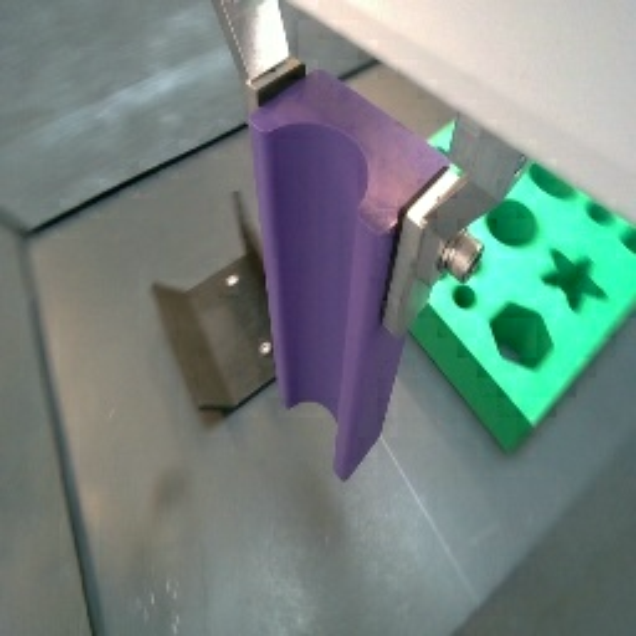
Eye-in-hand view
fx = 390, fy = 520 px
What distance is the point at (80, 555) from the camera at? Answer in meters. 0.310 m.
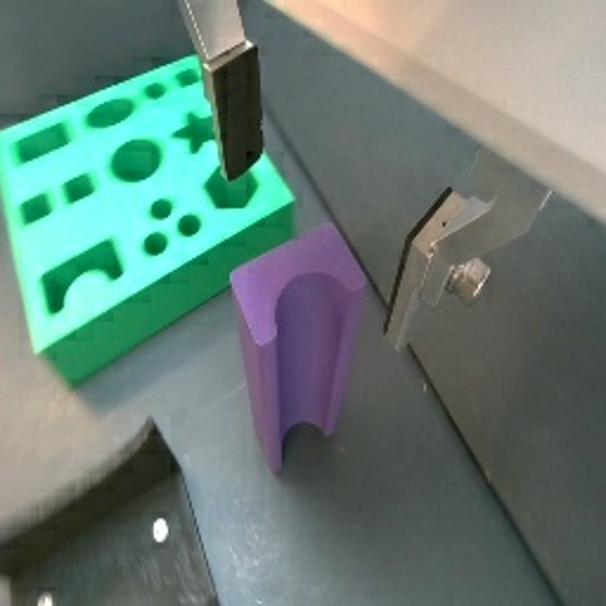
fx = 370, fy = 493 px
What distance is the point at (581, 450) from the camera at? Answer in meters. 0.242 m.
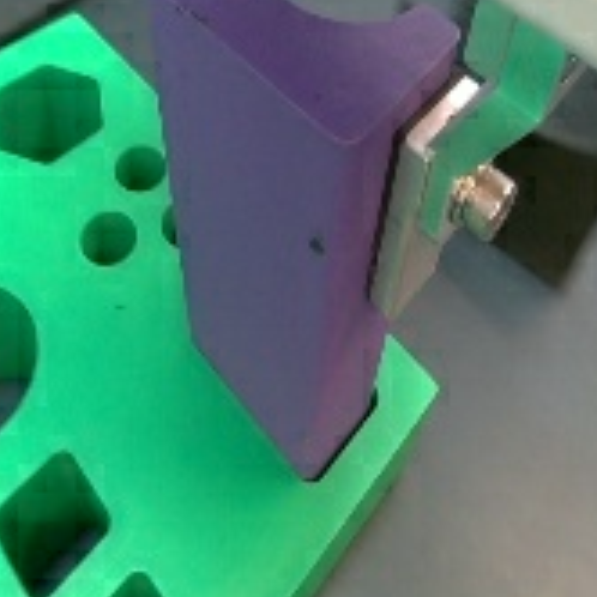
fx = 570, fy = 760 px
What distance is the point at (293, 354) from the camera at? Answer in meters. 0.149 m.
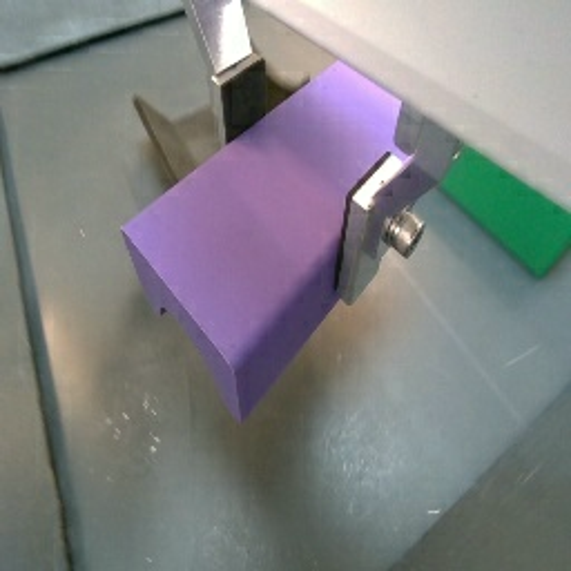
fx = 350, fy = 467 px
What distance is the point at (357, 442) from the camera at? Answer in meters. 0.208 m.
